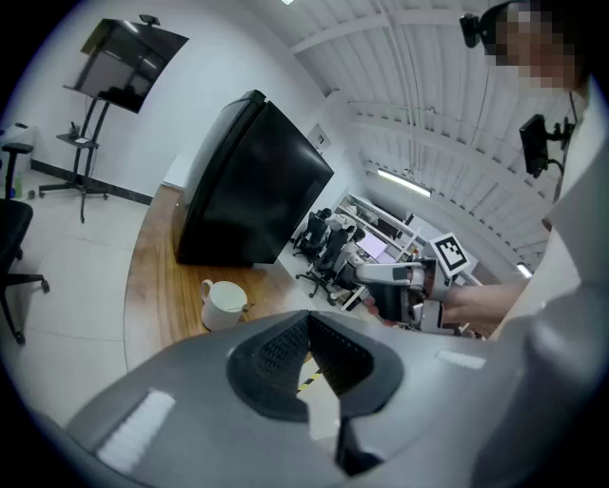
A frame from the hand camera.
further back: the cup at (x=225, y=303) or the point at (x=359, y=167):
point at (x=359, y=167)
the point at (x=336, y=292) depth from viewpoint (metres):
2.05
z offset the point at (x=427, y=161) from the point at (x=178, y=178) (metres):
0.96
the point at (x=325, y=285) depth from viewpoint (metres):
2.21
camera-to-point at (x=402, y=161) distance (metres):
2.39
